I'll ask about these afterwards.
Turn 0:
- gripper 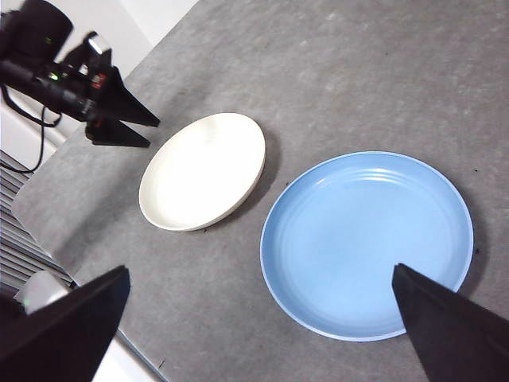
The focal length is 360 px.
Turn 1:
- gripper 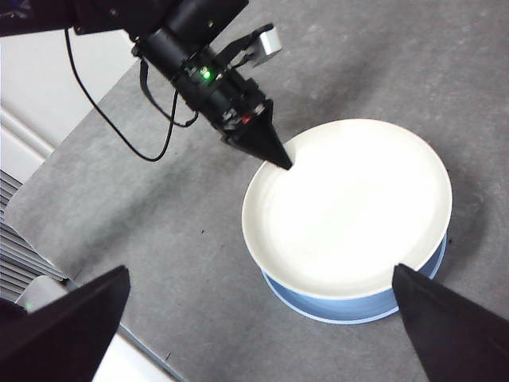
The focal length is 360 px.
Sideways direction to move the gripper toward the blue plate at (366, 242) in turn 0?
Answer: right
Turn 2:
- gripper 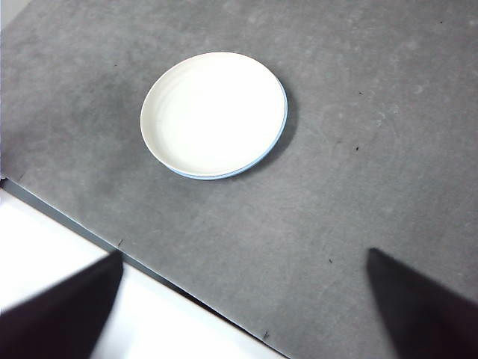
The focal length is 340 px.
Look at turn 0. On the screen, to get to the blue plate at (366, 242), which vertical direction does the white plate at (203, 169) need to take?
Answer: down
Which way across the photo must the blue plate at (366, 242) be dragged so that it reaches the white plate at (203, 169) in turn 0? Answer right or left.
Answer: left
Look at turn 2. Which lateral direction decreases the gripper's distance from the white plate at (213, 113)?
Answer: left
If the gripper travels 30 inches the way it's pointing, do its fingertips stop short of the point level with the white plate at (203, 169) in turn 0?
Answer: no
